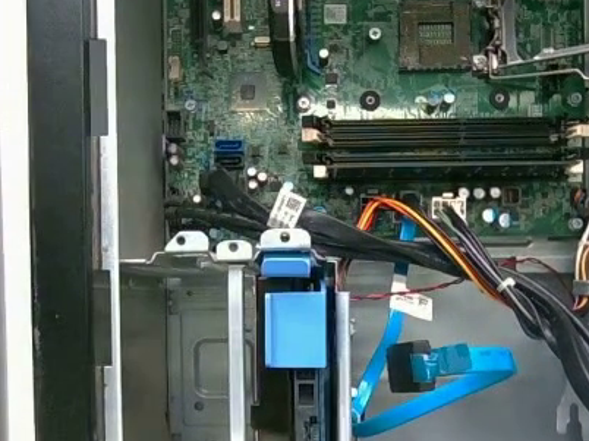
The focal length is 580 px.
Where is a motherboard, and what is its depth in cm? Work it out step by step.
Location: (323, 66)
Edges: (166, 94), (586, 94)
Size in the image = 586 − 166 = 420 px
True size ≈ 24.4 cm
Distance from the camera = focal length × true size ÷ size in the image = 580 × 24.4 ÷ 420 = 33.7 cm
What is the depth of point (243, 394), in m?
0.21
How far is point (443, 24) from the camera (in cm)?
33.4
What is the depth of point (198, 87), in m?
0.34
